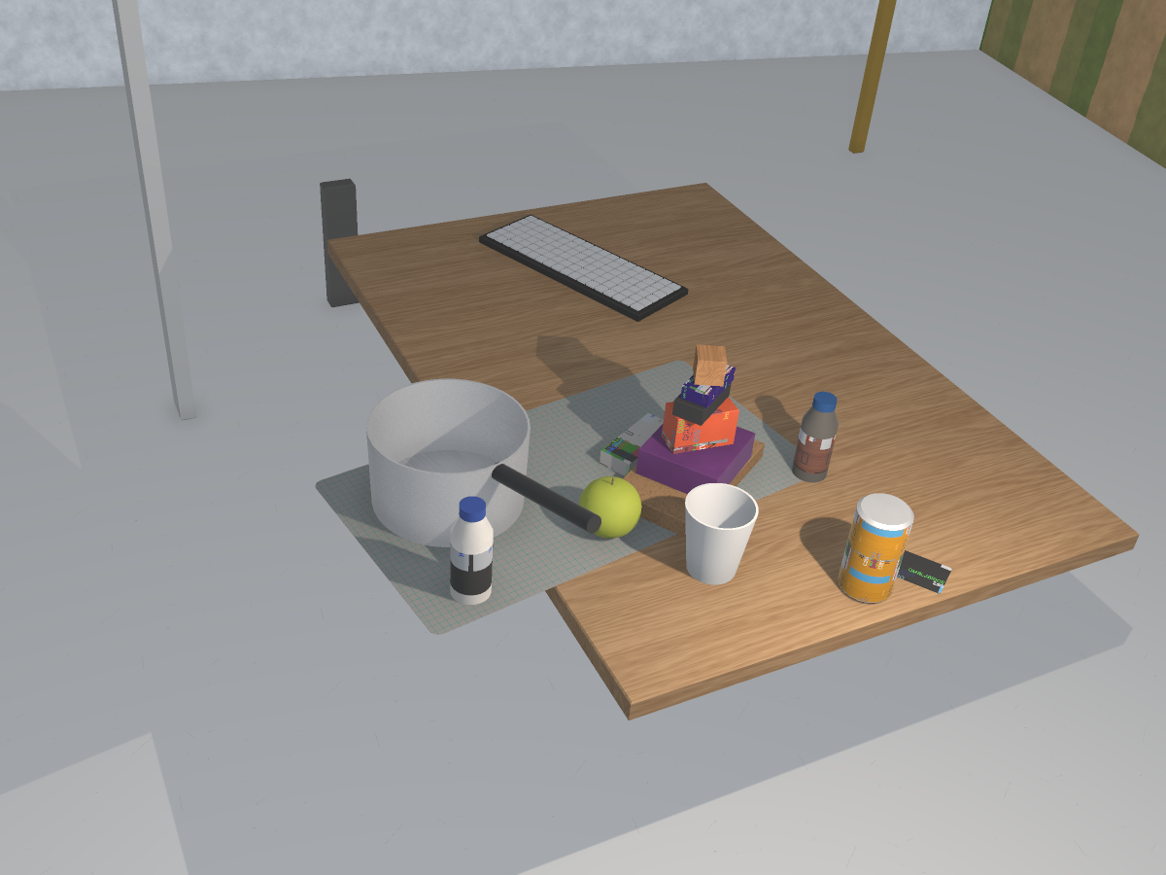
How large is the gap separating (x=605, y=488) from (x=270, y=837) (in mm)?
948

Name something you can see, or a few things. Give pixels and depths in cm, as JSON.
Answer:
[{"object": "bottle", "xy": [471, 553], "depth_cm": 138.0}, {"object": "can", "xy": [875, 547], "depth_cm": 142.1}]

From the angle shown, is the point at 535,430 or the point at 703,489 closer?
the point at 703,489

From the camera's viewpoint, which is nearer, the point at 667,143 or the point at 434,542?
the point at 434,542

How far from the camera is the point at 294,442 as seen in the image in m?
2.87

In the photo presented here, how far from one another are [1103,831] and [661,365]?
1146mm

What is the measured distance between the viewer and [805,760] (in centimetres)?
221.8

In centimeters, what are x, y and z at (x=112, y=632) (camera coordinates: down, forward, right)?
(37.1, 235.2, -89.7)

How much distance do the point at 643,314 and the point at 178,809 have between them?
112.0 cm

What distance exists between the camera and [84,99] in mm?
4379

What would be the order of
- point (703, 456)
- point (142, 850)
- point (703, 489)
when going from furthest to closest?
point (142, 850), point (703, 456), point (703, 489)

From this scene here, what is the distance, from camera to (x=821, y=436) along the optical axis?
161.2cm

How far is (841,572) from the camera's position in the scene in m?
1.48

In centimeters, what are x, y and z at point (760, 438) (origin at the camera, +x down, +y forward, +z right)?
(0.2, 173.1, 24.9)

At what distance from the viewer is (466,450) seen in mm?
1653

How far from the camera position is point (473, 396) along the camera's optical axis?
1601mm

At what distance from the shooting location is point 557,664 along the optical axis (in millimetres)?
2364

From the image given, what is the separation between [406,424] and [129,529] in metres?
1.24
